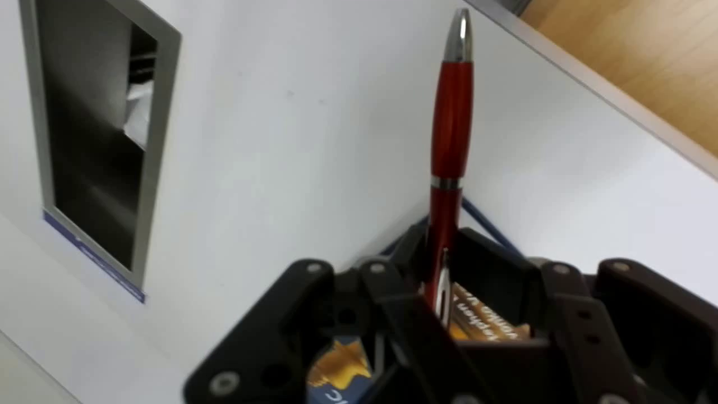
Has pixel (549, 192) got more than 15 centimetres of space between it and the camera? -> Yes
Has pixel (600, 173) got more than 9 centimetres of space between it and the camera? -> Yes
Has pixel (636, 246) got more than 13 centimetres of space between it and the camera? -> Yes
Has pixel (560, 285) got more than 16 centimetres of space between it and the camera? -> No
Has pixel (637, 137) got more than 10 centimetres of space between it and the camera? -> Yes
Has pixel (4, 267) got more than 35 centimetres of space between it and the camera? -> Yes
